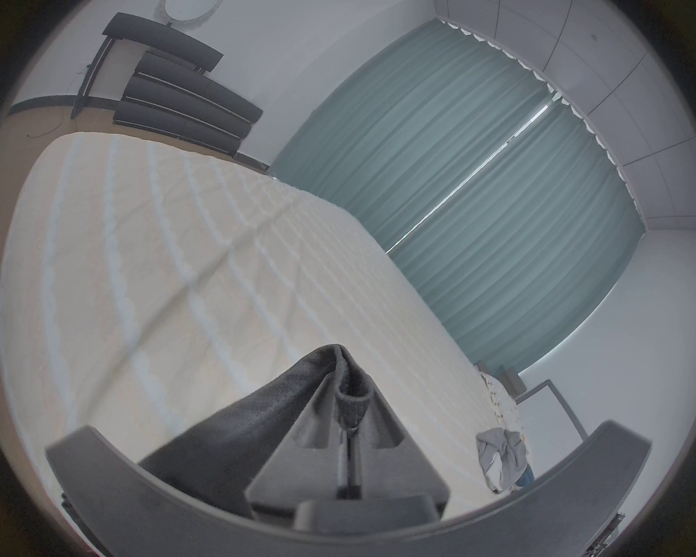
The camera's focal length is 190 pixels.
Q1. is pixel x=221, y=203 closer than 13 cm to the camera
A) Yes
B) No
A1. B)

Q2. is pixel x=472, y=174 closer than 200 cm to the camera
A) Yes
B) No
A2. A)

Q3. is pixel x=387, y=322 closer than 90 cm to the camera
A) No
B) Yes
A3. B)

Q4. is pixel x=452, y=167 closer than 60 cm to the camera
A) No
B) Yes
A4. A)

Q5. is pixel x=226, y=246 closer than 50 cm to the camera
A) Yes
B) No
A5. A)

Q6. is pixel x=488, y=346 closer than 200 cm to the camera
A) No
B) Yes
A6. B)

Q7. Along the viewing direction, how far away is pixel x=402, y=183?
A) 484.5 cm
B) 139.0 cm
C) 259.5 cm
D) 74.4 cm
A7. B)

